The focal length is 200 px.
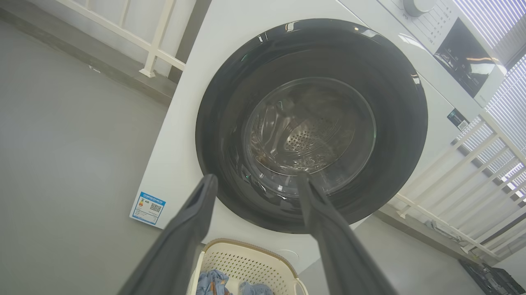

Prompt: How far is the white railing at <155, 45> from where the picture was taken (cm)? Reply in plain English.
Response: Along the camera's viewing axis, the white railing at <155, 45> is 102.4 cm out.

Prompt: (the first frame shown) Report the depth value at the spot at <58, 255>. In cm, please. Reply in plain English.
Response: The spot at <58, 255> appears at a camera distance of 41.3 cm.

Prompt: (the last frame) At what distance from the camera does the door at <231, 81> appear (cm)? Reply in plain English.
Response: The z-distance from the camera to the door at <231, 81> is 34.6 cm.

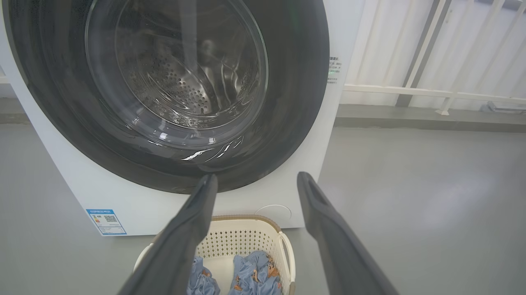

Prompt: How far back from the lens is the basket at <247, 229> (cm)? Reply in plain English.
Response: The photo places the basket at <247, 229> at a depth of 50.4 cm.

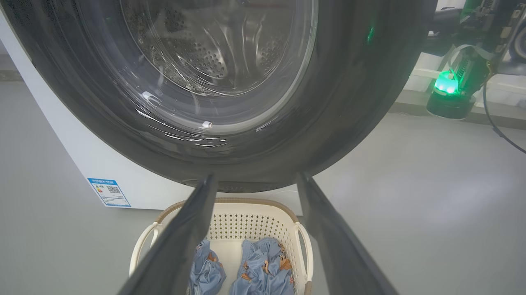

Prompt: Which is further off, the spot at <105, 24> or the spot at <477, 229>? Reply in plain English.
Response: Comparing the spot at <477, 229> and the spot at <105, 24>, the more distant object is the spot at <477, 229>.

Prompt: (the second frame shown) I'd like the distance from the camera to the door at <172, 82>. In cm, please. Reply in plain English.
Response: Measured from the camera, the door at <172, 82> is 38.6 cm away.

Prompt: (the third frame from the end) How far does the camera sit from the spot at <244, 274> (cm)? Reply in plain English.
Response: Looking through the camera, the spot at <244, 274> is about 58.3 cm away.

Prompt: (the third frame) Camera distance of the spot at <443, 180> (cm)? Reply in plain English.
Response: The spot at <443, 180> has a depth from the camera of 71.8 cm.

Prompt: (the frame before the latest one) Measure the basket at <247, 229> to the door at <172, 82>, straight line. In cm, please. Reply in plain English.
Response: distance from the basket at <247, 229> to the door at <172, 82> is roughly 37.7 cm

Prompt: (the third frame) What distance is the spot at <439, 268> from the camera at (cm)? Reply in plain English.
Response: The distance between the lens and the spot at <439, 268> is 47.6 cm.

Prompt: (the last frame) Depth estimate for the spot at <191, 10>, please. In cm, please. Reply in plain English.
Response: From where the picture was taken, the spot at <191, 10> is about 29.1 cm away.

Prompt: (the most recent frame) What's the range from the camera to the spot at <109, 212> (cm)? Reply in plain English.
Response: The spot at <109, 212> appears at a camera distance of 52.3 cm.

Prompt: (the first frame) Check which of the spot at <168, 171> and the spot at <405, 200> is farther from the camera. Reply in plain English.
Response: Between the spot at <168, 171> and the spot at <405, 200>, the greater distance from the camera belongs to the spot at <405, 200>.

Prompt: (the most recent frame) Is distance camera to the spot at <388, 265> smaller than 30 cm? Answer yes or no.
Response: No

